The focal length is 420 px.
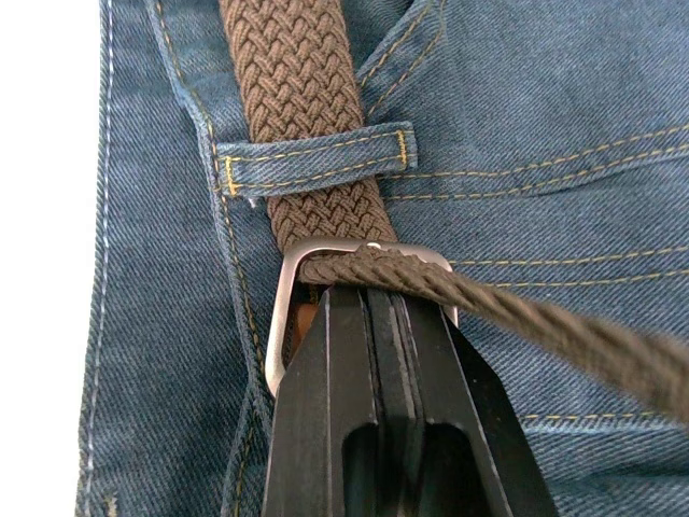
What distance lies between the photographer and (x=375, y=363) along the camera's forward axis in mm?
64

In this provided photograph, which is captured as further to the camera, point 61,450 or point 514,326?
point 61,450

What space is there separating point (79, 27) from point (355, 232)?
11.6 cm

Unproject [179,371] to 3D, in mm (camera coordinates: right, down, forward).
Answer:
(-36, 25, 93)

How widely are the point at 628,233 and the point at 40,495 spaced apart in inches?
5.96

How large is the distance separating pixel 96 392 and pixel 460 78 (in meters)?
0.122

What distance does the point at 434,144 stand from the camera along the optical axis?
0.116m

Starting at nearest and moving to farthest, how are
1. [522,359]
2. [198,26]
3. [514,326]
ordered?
[514,326] → [522,359] → [198,26]

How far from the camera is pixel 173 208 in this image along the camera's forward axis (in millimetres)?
105

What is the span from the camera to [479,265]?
10.6cm

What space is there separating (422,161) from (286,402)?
0.077 metres

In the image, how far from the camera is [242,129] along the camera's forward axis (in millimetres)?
104

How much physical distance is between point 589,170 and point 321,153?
73 millimetres

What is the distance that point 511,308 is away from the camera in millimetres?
71

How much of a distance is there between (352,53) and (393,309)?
8.1 cm

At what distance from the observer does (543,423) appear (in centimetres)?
9.0

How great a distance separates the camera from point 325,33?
10.4cm

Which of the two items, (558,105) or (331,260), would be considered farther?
(558,105)

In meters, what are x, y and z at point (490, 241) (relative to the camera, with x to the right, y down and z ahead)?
(0.037, -0.003, 0.108)

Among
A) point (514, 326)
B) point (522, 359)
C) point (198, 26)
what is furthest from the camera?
point (198, 26)

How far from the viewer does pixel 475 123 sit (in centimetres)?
11.9

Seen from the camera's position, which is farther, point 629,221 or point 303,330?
point 629,221

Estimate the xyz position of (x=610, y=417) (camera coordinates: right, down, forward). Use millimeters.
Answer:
(57, 35, 90)
